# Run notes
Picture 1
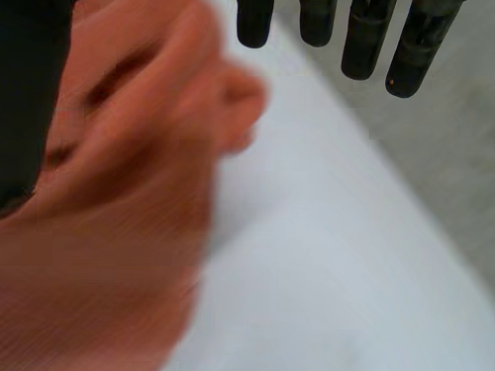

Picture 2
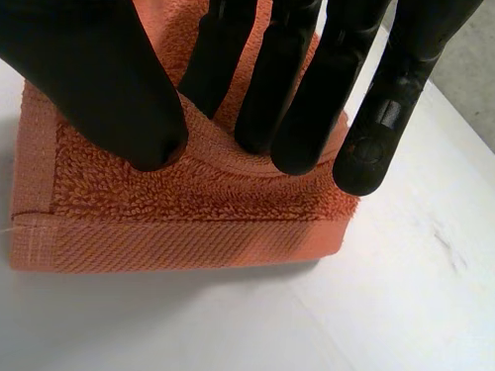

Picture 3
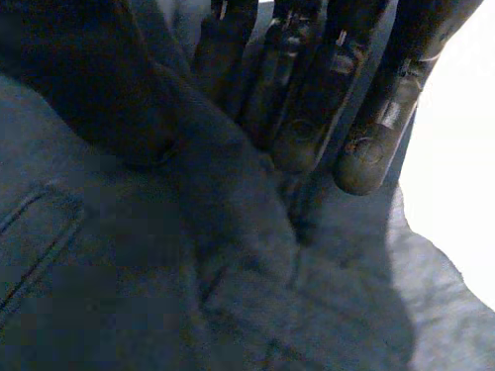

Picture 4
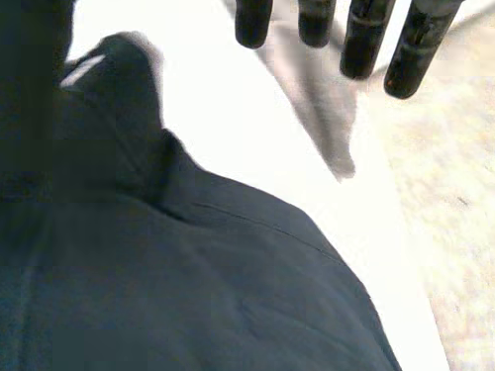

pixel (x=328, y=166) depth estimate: 466 millimetres
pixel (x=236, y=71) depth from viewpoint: 381 millimetres
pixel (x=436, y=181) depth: 685 millimetres
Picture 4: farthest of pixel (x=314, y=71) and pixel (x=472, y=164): pixel (x=472, y=164)
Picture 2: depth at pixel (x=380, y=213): 249 millimetres
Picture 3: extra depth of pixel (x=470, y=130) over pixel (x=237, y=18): 270 millimetres
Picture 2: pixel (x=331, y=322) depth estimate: 170 millimetres
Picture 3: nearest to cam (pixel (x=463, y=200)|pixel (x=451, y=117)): pixel (x=463, y=200)
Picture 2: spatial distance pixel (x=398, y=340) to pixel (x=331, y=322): 46 millimetres
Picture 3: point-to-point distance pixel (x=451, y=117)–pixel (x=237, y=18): 339 millimetres
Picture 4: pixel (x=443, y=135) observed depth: 710 millimetres
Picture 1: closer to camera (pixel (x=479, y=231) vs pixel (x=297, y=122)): pixel (x=297, y=122)
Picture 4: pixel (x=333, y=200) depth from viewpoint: 446 millimetres
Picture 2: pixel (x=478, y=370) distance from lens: 219 millimetres
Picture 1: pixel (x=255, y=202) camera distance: 362 millimetres
